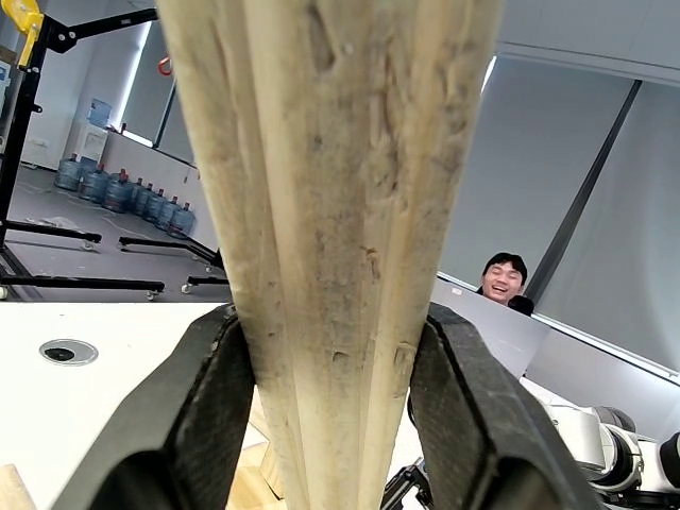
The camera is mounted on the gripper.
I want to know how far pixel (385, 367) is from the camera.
approx. 7.7 centimetres
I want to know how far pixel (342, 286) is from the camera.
approx. 6.4 centimetres
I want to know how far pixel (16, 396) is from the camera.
approx. 29.7 centimetres
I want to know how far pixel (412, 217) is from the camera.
approx. 5.8 centimetres
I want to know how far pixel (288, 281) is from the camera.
approx. 6.5 centimetres
